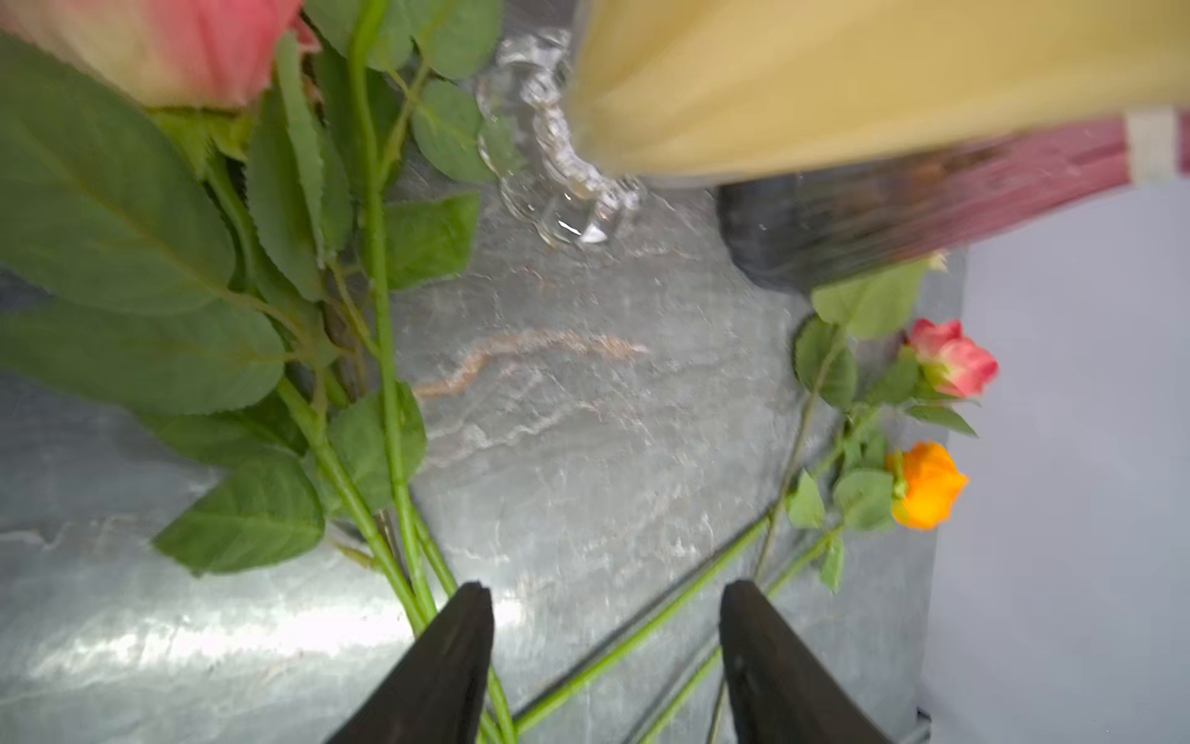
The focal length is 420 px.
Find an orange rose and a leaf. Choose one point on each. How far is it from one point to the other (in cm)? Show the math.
Orange rose: pixel (931, 484), depth ~ 37.1 cm
Leaf: pixel (204, 360), depth ~ 11.2 cm
Offset across the image ~ 41.3 cm
Depth offset = 37.1 - 11.2 = 25.9 cm
Total distance = sqrt(offset across the image**2 + depth offset**2) = sqrt(41.3**2 + 25.9**2) = 48.7 cm
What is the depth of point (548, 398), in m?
0.199
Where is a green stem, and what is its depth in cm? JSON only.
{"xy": [357, 60], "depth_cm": 13.1}
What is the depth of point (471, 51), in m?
0.173
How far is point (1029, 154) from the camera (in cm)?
16.3
